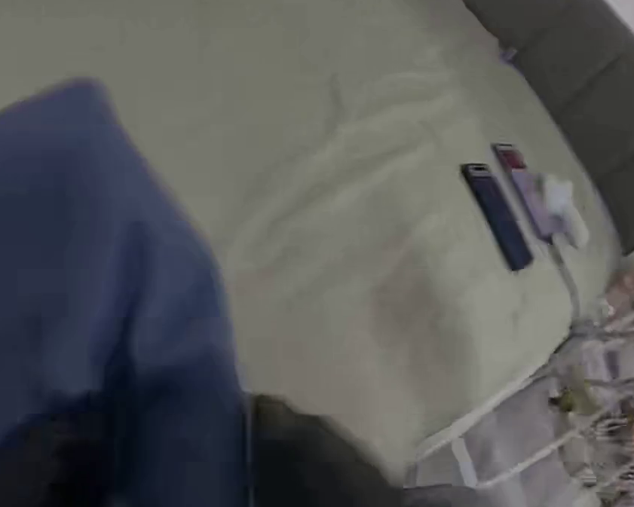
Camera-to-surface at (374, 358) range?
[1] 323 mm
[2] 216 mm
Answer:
1
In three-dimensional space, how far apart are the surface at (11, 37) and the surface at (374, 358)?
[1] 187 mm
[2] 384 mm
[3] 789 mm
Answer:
2
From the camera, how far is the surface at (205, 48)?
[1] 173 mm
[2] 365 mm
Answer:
2
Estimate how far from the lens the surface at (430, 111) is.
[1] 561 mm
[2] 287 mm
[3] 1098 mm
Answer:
1
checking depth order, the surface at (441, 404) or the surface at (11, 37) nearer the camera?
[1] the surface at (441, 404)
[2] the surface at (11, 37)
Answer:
2
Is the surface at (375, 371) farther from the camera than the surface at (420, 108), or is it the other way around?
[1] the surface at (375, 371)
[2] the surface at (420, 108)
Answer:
2
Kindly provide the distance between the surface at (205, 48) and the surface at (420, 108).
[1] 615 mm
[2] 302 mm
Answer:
2
